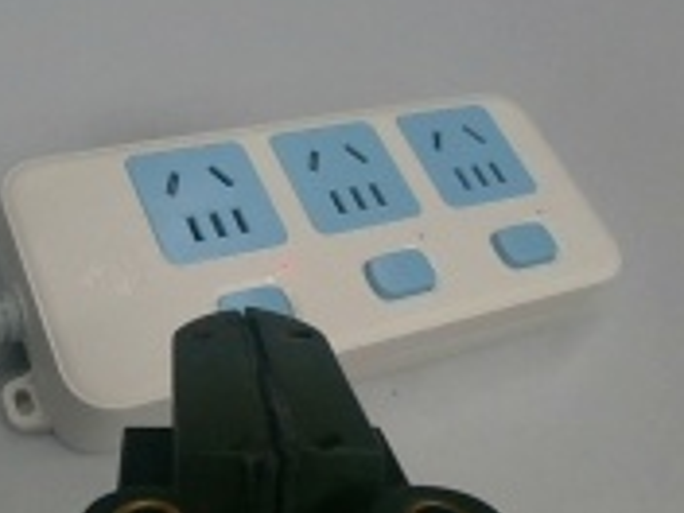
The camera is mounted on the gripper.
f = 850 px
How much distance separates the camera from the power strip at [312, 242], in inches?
8.6 in
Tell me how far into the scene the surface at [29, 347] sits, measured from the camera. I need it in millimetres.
189 mm
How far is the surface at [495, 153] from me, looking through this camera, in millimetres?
264 mm
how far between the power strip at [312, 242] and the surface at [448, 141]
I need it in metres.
0.062 m
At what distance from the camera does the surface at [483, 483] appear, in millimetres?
235 mm
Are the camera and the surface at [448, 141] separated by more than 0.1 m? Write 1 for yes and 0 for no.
1
